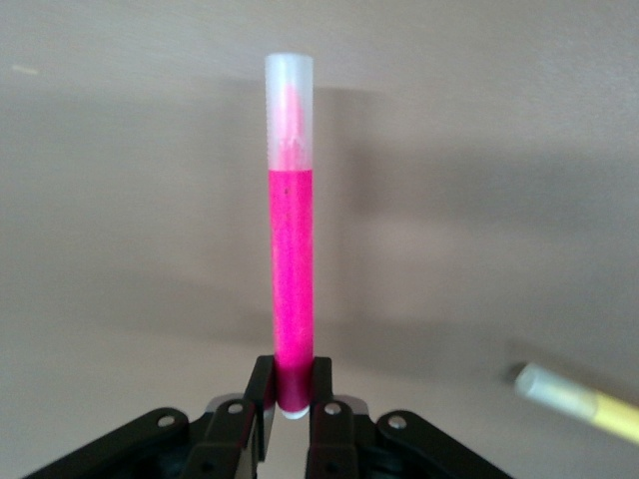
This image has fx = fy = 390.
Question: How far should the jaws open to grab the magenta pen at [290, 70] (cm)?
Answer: 1.4 cm.

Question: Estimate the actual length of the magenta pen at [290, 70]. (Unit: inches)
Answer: 5.1 in.

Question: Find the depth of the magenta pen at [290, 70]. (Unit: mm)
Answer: 117 mm.

